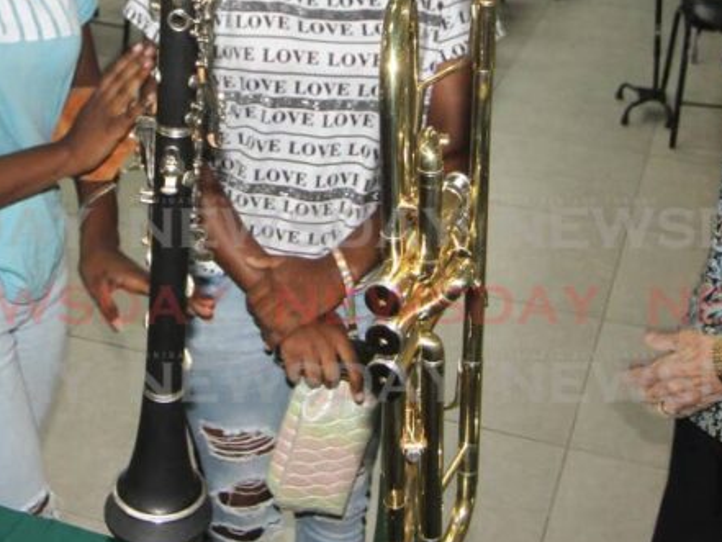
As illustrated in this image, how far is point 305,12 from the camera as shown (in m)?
1.76

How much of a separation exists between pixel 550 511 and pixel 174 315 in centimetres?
208

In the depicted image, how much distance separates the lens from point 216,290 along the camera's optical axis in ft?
6.19

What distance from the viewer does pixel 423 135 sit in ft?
3.76

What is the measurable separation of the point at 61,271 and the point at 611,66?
4.63 metres

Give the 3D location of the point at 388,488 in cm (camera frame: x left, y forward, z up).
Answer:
(-3, 122, -20)

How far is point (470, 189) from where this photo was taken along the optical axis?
3.86 feet

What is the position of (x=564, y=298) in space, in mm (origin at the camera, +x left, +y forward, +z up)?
(-652, 4103, -86)

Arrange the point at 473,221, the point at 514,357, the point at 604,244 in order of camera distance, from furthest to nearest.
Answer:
the point at 604,244 → the point at 514,357 → the point at 473,221

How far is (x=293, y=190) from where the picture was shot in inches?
72.9

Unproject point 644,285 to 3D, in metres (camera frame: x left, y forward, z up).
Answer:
(-0.93, 4.19, -0.05)

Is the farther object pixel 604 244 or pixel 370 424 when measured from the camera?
pixel 604 244

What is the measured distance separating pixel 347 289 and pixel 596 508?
1.60 metres

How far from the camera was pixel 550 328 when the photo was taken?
3.92 m

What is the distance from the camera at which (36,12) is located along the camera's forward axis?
1775 mm

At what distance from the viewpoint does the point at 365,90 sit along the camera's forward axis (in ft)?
5.88

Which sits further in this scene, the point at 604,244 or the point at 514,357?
the point at 604,244

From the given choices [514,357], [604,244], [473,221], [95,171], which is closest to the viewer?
[473,221]

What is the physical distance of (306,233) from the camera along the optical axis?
1.87m

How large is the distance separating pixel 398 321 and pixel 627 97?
4889mm

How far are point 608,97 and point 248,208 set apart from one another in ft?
13.7

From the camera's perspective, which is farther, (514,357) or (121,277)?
(514,357)

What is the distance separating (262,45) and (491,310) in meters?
2.36
